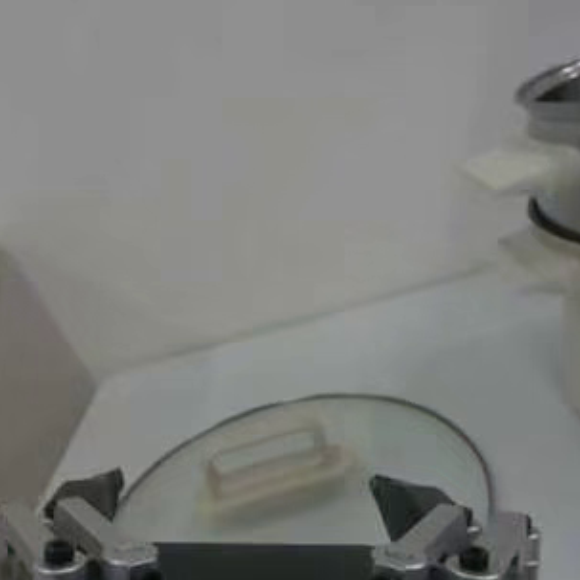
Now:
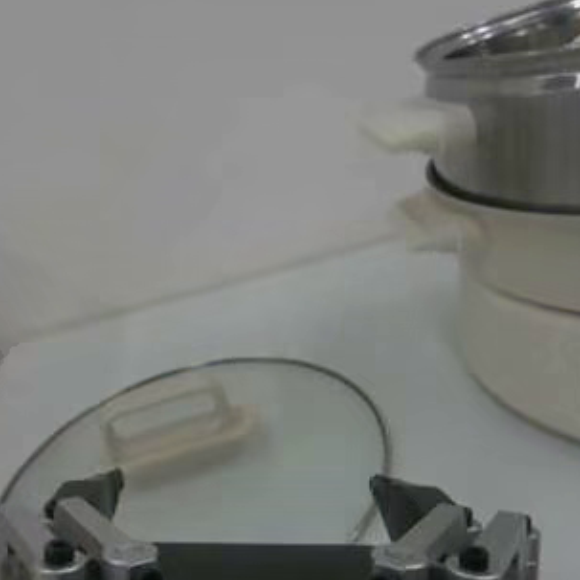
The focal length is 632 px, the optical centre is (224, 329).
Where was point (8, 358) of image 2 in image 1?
[103, 390]
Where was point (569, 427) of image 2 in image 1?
out of view
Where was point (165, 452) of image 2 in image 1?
[264, 490]
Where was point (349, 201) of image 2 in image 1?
[439, 233]
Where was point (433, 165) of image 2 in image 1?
[536, 204]
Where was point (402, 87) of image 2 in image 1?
[494, 117]
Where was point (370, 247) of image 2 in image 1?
[461, 279]
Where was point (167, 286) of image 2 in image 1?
[255, 319]
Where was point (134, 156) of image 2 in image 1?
[224, 194]
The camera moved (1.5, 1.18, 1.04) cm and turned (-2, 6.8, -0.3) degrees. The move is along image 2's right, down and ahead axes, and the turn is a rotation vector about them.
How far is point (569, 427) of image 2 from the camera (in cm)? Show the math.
In image 1: out of view, so can't triangulate
Estimated depth ≈ 35.7 cm
